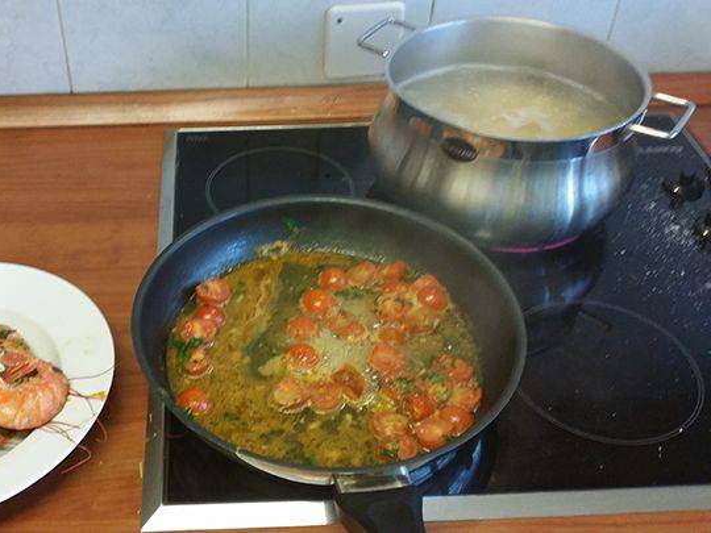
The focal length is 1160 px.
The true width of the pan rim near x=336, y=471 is 11.1 inches.
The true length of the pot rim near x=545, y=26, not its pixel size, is 8.9 inches.
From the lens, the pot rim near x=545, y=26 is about 41.7 inches away.
